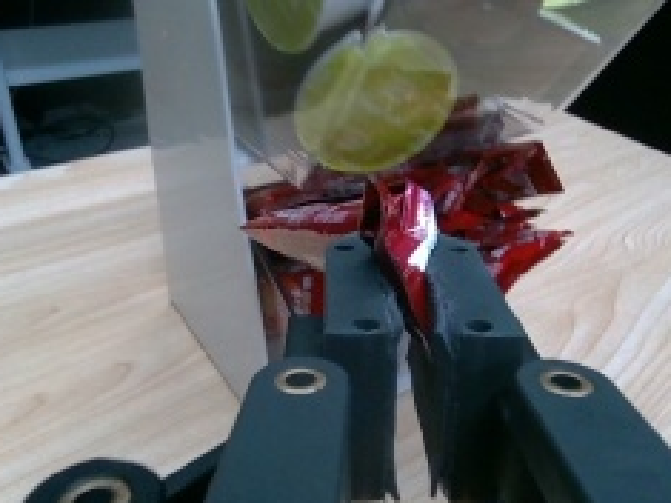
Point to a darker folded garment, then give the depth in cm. I can't find the darker folded garment in this picture.
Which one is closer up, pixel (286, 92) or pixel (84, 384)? pixel (286, 92)
